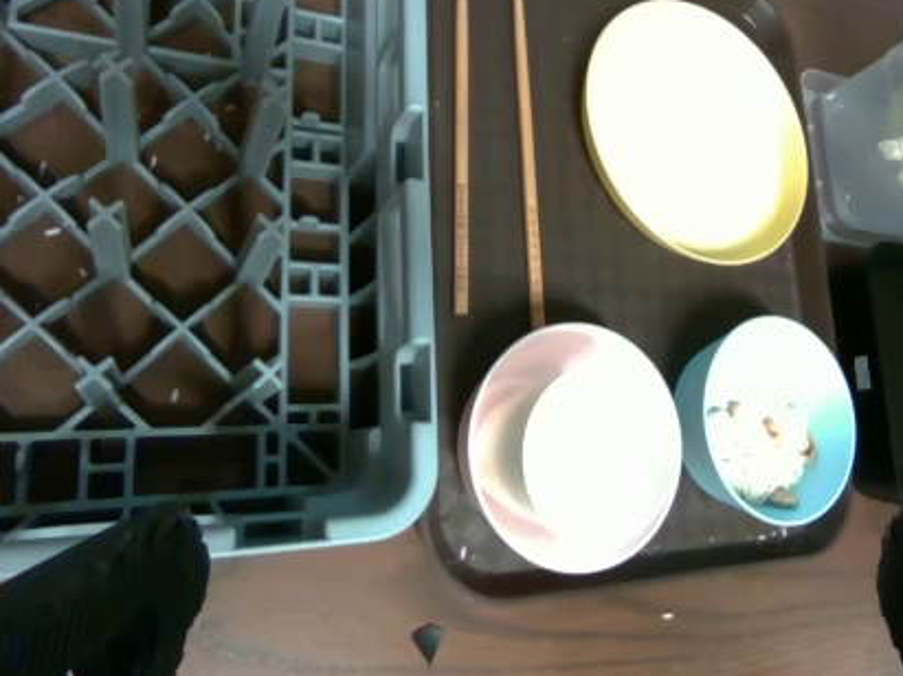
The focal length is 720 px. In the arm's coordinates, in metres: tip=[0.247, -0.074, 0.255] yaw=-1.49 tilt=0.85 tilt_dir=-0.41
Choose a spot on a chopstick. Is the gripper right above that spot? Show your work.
Chopstick: pixel (519, 16)
Where the gripper would land: (276, 506)
Offset right in the picture: about 0.125 m
Offset up in the picture: about 0.289 m
Picture right, in the arm's axes = (cos(yaw), sin(yaw)) = (cos(-1.49), sin(-1.49)) = (0.081, -0.997)
Picture up, in the arm's axes = (-sin(yaw), cos(yaw)) = (0.997, 0.081)
Move = offset right * picture right + offset up * picture up = 0.125 * (0.081, -0.997) + 0.289 * (0.997, 0.081) = (0.298, -0.101) m
New position = tip + move = (0.247, -0.074) + (0.298, -0.101) = (0.545, -0.175) m
Length of the move = sqrt(0.298^2 + (-0.101)^2) = 0.315 m
Lined up (within 0.02 m)? 0.315 >= 0.02, so no
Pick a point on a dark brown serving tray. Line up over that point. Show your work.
Dark brown serving tray: pixel (671, 301)
Where the gripper would land: (276, 506)
Offset right in the picture: about 0.238 m
Offset up in the picture: about 0.122 m
Picture right, in the arm's axes = (cos(yaw), sin(yaw)) = (cos(-1.49), sin(-1.49)) = (0.081, -0.997)
Picture up, in the arm's axes = (-sin(yaw), cos(yaw)) = (0.997, 0.081)
Move = offset right * picture right + offset up * picture up = 0.238 * (0.081, -0.997) + 0.122 * (0.997, 0.081) = (0.141, -0.227) m
New position = tip + move = (0.247, -0.074) + (0.141, -0.227) = (0.388, -0.301) m
Length of the move = sqrt(0.141^2 + (-0.227)^2) = 0.267 m
Lined up to begin with (within 0.02 m)? 0.267 >= 0.02, so no
